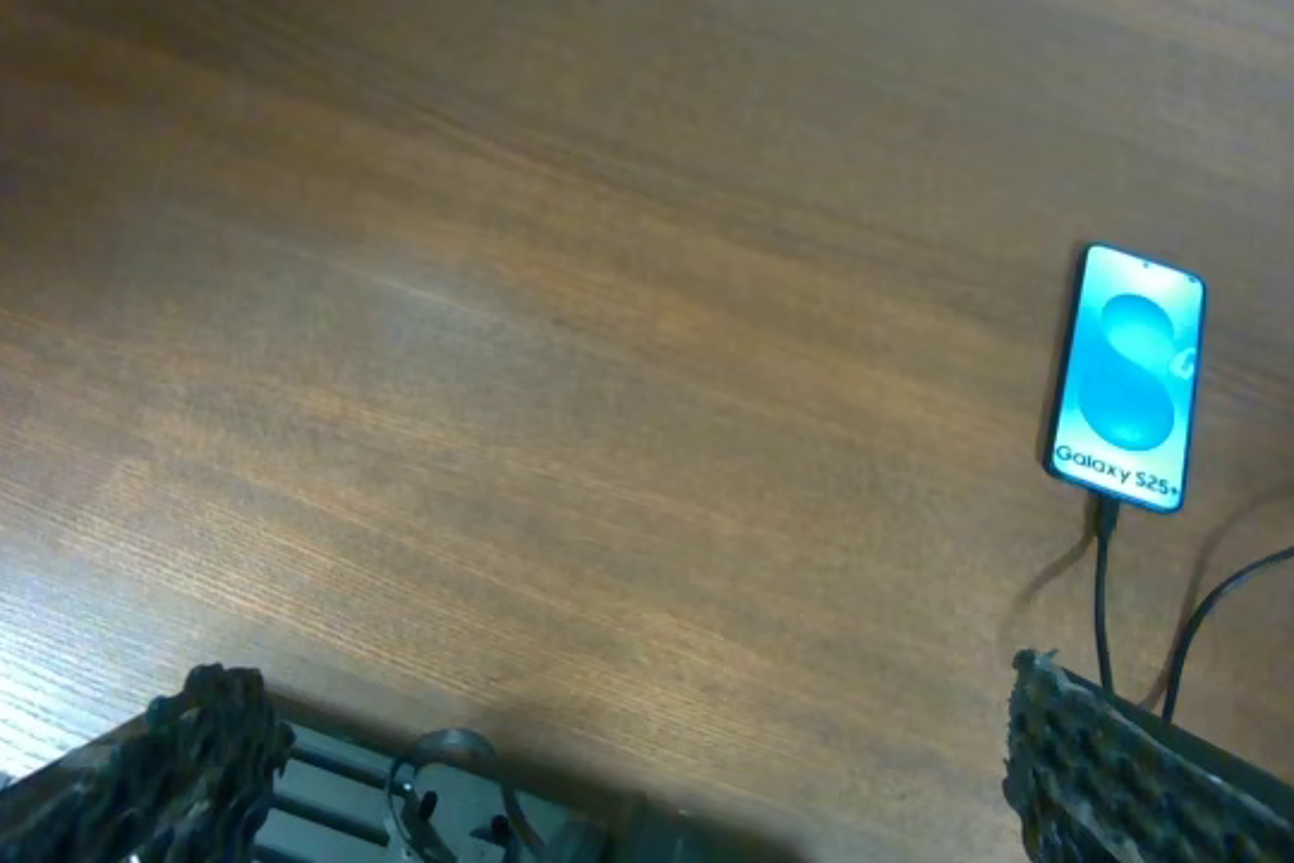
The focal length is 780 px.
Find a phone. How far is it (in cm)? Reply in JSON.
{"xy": [1122, 411], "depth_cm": 43.4}
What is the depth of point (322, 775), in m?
0.34
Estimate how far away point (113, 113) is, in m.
0.44
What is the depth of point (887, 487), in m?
0.41
